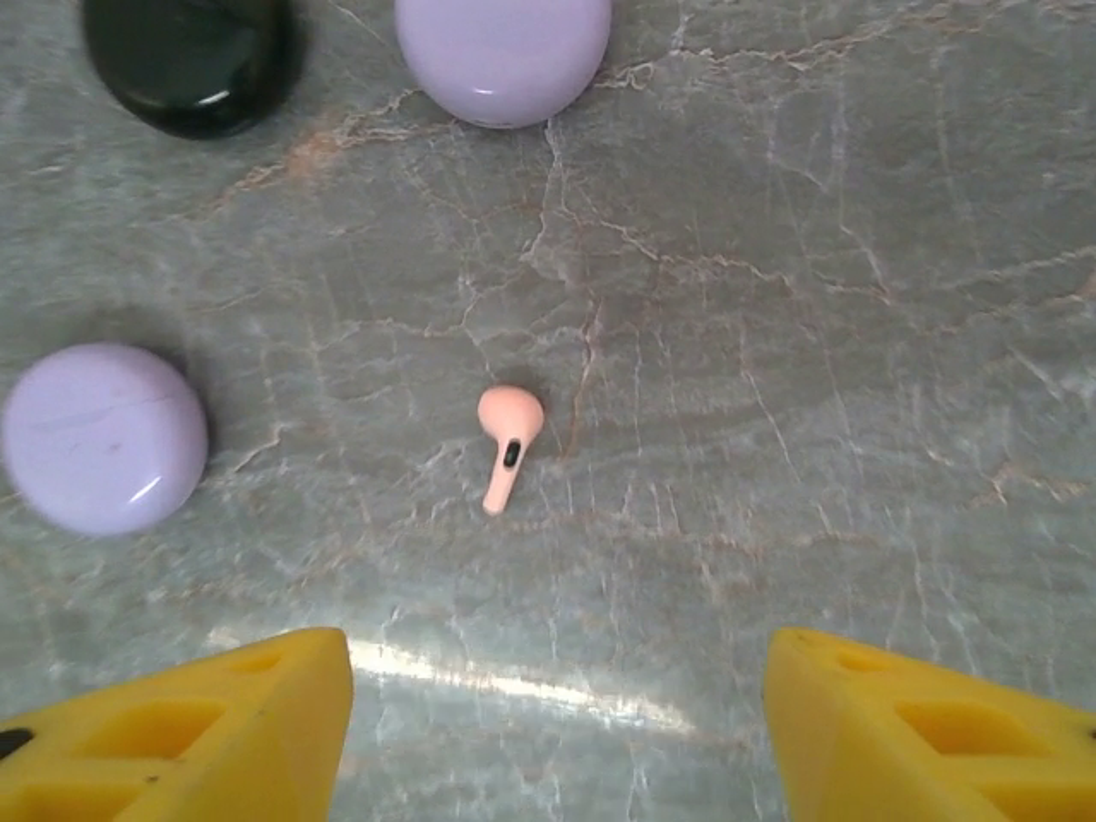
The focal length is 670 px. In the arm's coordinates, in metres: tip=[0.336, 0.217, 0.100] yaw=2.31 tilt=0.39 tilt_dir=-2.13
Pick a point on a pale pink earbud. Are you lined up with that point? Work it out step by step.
Pale pink earbud: at (511, 415)
Spot straight below the gripper: (591, 515)
Offset right in the picture: about -0.020 m
Offset up in the picture: about 0.027 m
Picture right, in the arm's axes = (cos(yaw), sin(yaw)) = (cos(2.31), sin(2.31)) = (-0.674, 0.739)
Picture up, in the arm's axes = (-sin(yaw), cos(yaw)) = (-0.739, -0.674)
Move = offset right * picture right + offset up * picture up = -0.020 * (-0.674, 0.739) + 0.027 * (-0.739, -0.674) = (-0.006, -0.033) m
New position = tip + move = (0.336, 0.217) + (-0.006, -0.033) = (0.330, 0.184) m
Length of the move = sqrt((-0.006)^2 + (-0.033)^2) = 0.034 m
Lined up (within 0.02 m)? 0.034 >= 0.02, so no
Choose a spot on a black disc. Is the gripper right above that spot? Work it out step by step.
Black disc: at (199, 67)
Spot straight below the gripper: (591, 515)
Offset right in the picture: about -0.089 m
Offset up in the picture: about 0.108 m
Picture right, in the arm's axes = (cos(yaw), sin(yaw)) = (cos(2.31), sin(2.31)) = (-0.674, 0.739)
Picture up, in the arm's axes = (-sin(yaw), cos(yaw)) = (-0.739, -0.674)
Move = offset right * picture right + offset up * picture up = -0.089 * (-0.674, 0.739) + 0.108 * (-0.739, -0.674) = (-0.020, -0.139) m
New position = tip + move = (0.336, 0.217) + (-0.020, -0.139) = (0.316, 0.078) m
Length of the move = sqrt((-0.020)^2 + (-0.139)^2) = 0.140 m
Lined up (within 0.02 m)? 0.140 >= 0.02, so no
